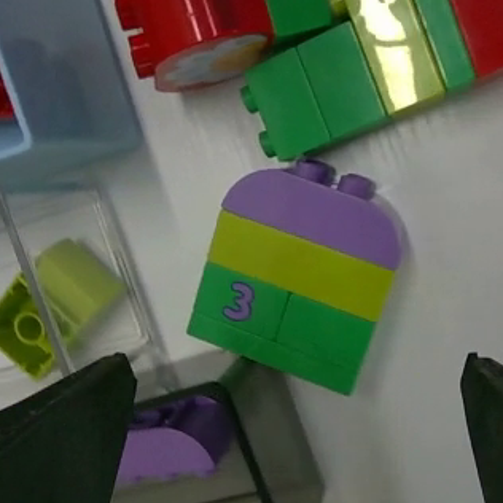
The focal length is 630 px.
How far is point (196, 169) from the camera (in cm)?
24.3
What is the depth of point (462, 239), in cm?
23.1
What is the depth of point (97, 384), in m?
0.13
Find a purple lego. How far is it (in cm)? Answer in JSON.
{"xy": [295, 199], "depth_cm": 20.7}
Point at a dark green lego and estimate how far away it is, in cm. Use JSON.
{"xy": [298, 5], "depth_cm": 19.3}
